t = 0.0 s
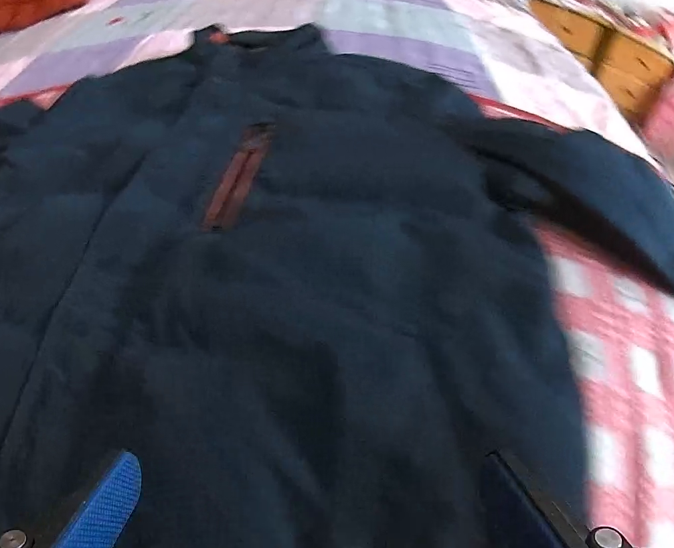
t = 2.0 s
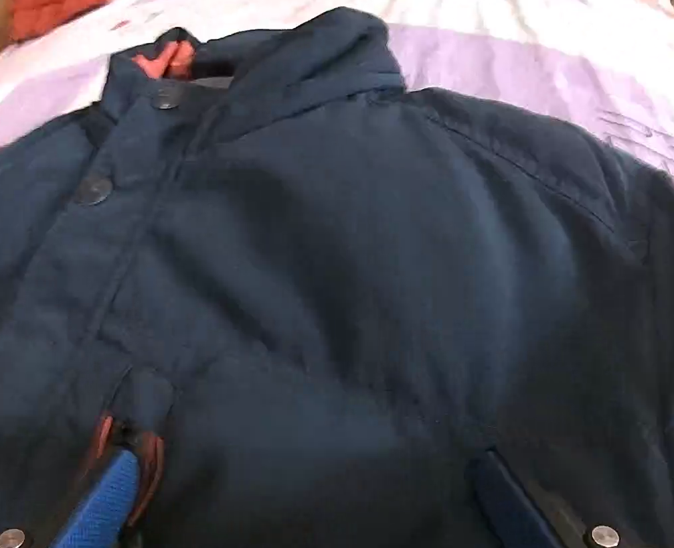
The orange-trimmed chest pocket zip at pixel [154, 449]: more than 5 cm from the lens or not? Yes
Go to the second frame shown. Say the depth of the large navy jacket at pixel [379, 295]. 13.0 cm
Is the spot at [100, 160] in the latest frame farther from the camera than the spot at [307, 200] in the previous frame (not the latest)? No
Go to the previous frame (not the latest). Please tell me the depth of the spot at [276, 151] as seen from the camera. 34.2 cm
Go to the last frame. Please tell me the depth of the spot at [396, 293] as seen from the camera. 12.9 cm
